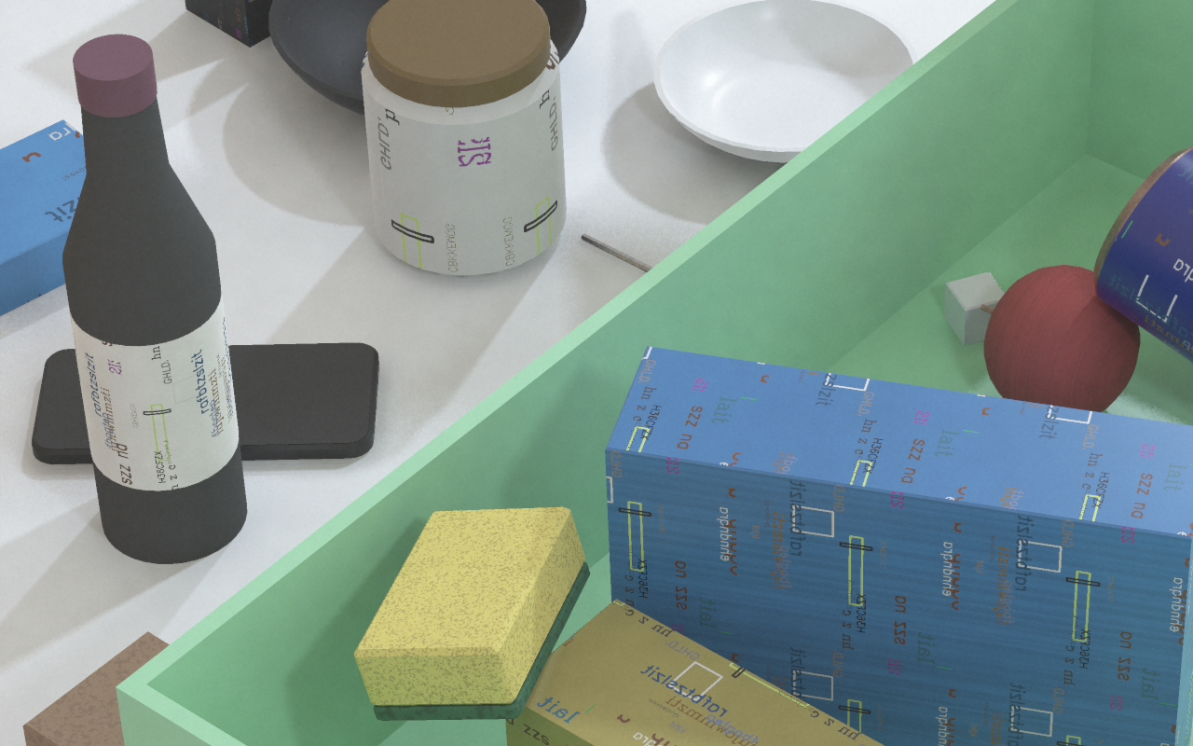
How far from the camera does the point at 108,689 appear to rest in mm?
1511

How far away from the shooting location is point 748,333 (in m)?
1.66

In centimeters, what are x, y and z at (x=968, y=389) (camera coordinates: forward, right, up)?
(170.8, 15.7, -0.7)

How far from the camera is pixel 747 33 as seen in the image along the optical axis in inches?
74.45

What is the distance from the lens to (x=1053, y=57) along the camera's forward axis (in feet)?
5.80

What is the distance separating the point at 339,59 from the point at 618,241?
18.8cm

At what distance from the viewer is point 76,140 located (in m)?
1.82

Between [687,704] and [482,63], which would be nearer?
[687,704]

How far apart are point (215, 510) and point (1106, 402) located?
368 mm

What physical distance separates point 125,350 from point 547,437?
16.8 centimetres

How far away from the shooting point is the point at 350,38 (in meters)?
1.91

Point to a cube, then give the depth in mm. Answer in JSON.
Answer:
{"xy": [969, 305], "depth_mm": 1718}

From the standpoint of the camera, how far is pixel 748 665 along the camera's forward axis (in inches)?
59.08

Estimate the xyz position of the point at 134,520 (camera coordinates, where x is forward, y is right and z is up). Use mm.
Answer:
(1633, -186, -60)

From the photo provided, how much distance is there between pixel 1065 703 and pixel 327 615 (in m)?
0.27

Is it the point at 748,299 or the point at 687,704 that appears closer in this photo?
the point at 687,704

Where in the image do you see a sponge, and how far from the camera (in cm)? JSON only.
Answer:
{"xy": [473, 614], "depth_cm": 143.2}

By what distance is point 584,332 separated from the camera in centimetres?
156.1

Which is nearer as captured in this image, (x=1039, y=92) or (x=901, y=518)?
(x=901, y=518)
